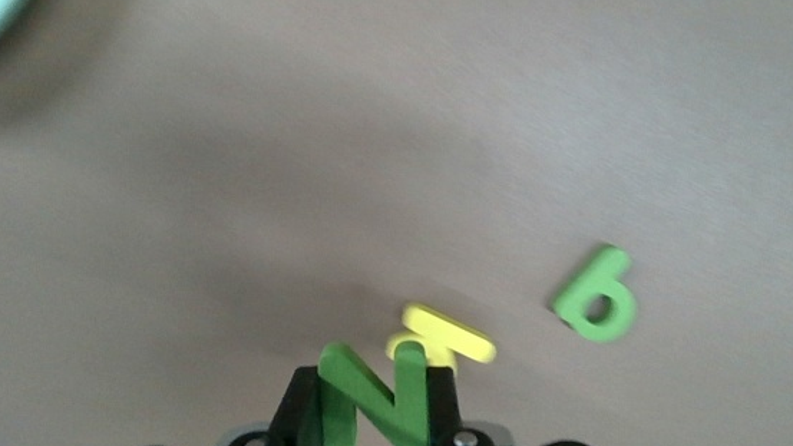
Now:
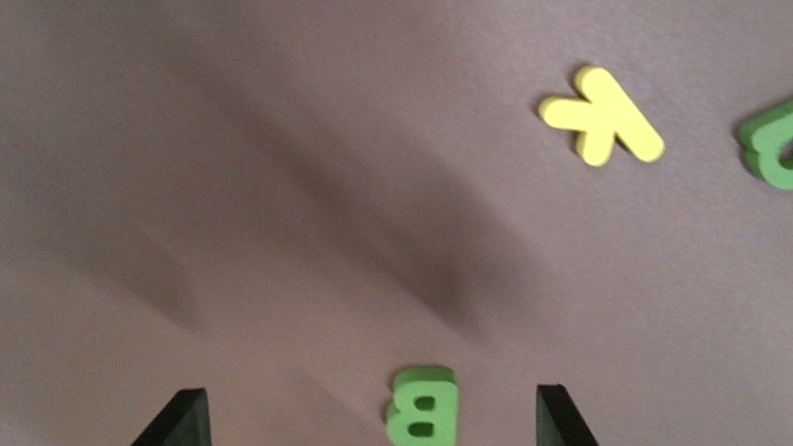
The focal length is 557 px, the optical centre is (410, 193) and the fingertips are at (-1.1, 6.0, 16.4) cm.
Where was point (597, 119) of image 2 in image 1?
[430, 345]
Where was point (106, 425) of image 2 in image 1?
out of view
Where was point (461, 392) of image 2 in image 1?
out of view
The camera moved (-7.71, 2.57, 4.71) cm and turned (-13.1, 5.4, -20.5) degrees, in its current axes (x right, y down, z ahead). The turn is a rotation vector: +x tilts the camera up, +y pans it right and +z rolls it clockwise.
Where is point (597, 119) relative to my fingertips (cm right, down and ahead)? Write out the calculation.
Same point in image 1: (430, 345)
Lens distortion: small
Without the rotation = (430, 345) rotated by (13.1, -5.4, 20.5) degrees = (348, 205)
Parallax in x = 348 − 597 = -249 px
Pixels from centre = 348 − 410 = -62 px
Depth = (focal length × move right − pixels from centre × move ahead) ÷ parallax = (557 × (-7.71) − (-62) × 4.71) ÷ (-249) = (-4294.47 − (-292.02)) ÷ (-249) = -4002.45 ÷ (-249) = 16.1 cm
Right of the camera = (x − centre x) × depth ÷ focal length = (597 − 410) × 16.1 ÷ 557 = 5.4 cm
Down from the camera = (y − centre y) × depth ÷ focal length = (119 − 193) × 16.1 ÷ 557 = -2.1 cm
Offset = (right, down, depth) − fingertips = (5.4, -2.1, 16.1) − (-1.1, 6.0, 16.4) = (6.5, -8.1, -0.3) cm
If I closed now, would that point be between the fingertips? no
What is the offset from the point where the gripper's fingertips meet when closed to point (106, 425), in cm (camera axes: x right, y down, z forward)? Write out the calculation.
Same point in image 1: out of view, so can't triangulate
Depth by eye ≈ 20.7 cm
Right of the camera = (x − centre x) × depth ÷ focal length = (106 − 410) × 20.7 ÷ 557 = -11.3 cm
Down from the camera = (y − centre y) × depth ÷ focal length = (425 − 193) × 20.7 ÷ 557 = 8.6 cm
Offset = (right, down, depth) − fingertips = (-11.3, 8.6, 20.7) − (-1.1, 6.0, 16.4) = (-10.2, 2.6, 4.3) cm
If I closed now, would that point be between the fingertips? no
